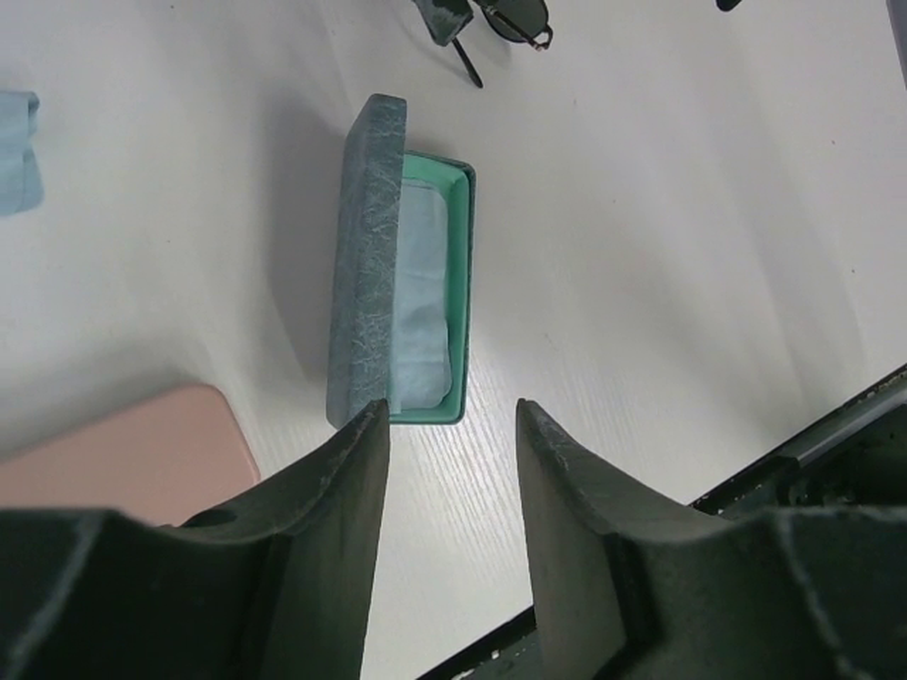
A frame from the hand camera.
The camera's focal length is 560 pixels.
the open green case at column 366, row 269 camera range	24.5 centimeters.
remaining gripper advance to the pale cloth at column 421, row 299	15.7 centimeters.
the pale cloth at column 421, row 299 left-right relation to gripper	Left.
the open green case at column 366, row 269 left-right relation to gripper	Left.
